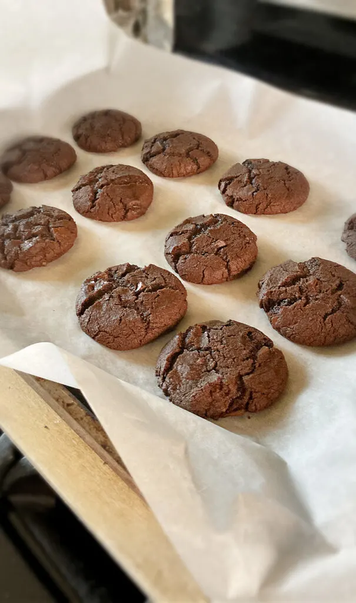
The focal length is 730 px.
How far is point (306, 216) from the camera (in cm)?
44.9
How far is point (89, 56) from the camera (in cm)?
46.9
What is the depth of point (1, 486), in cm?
33.7
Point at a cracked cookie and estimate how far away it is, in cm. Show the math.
Pixel: (221, 370)
Endpoints: (156, 368), (287, 371)
Size in pixels = √((287 − 156)² + (371 − 368)²) = 131 px
True size ≈ 6.4 cm
Distance from the camera = focal length × true size ÷ size in pixels = 730 × 6.4 ÷ 131 = 35.7 cm
